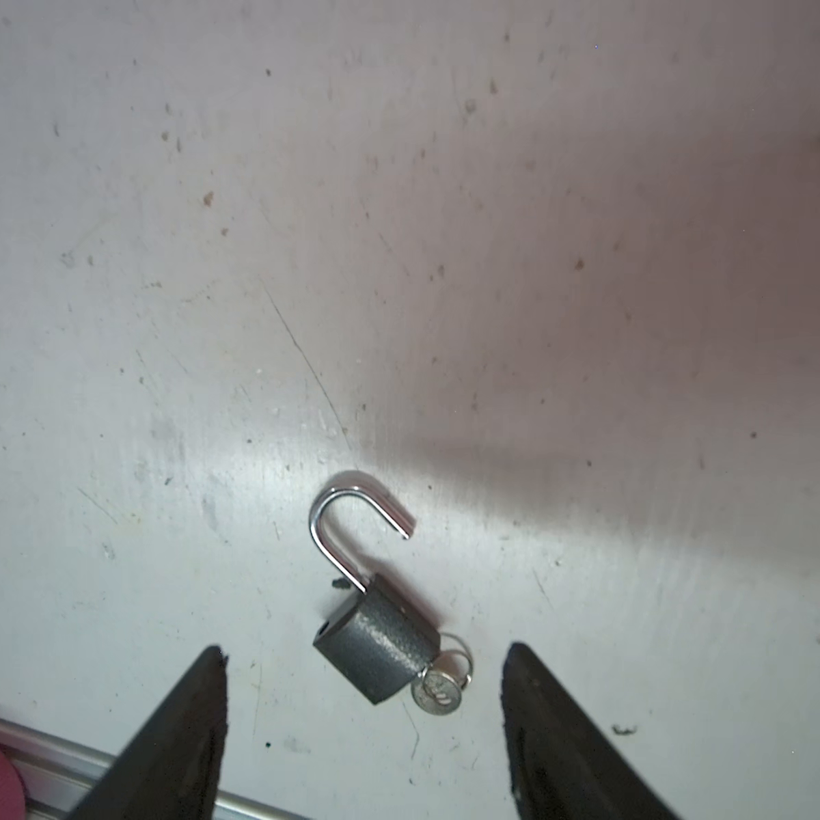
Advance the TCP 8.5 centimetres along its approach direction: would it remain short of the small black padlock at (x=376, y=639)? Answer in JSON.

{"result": false}

